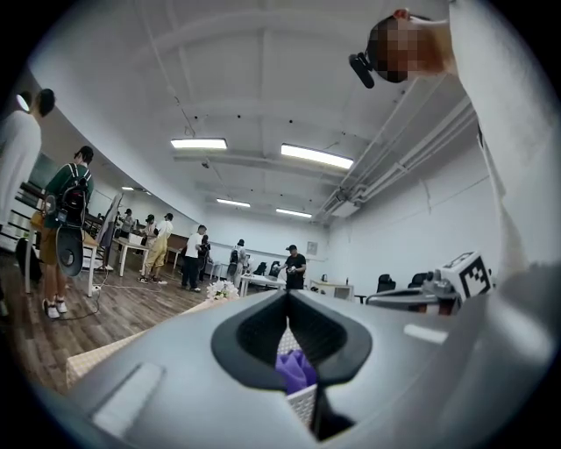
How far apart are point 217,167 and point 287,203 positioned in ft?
8.333

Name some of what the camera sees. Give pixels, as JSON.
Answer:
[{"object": "laundry", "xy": [296, 369]}]

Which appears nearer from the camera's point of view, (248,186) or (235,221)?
(248,186)

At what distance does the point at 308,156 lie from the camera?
1.912 meters

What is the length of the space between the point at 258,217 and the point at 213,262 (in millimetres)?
2380

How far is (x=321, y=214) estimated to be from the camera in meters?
4.886

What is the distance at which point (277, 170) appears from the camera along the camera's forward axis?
306.8 cm

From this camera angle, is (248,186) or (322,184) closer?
(322,184)

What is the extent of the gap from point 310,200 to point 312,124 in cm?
254.7

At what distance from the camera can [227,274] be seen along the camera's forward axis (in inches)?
142.60

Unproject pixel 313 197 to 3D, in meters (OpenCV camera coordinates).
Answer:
(1.017, -0.840, 4.179)

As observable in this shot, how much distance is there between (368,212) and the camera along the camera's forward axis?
3.108 m

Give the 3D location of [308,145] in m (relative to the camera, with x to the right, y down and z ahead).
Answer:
(0.558, -1.682, 2.560)

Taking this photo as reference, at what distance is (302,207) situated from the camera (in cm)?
465.2

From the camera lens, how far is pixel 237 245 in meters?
3.956

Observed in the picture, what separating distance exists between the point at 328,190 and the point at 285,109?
2.469 metres

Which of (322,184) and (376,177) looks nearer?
(376,177)

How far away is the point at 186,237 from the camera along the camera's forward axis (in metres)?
4.569
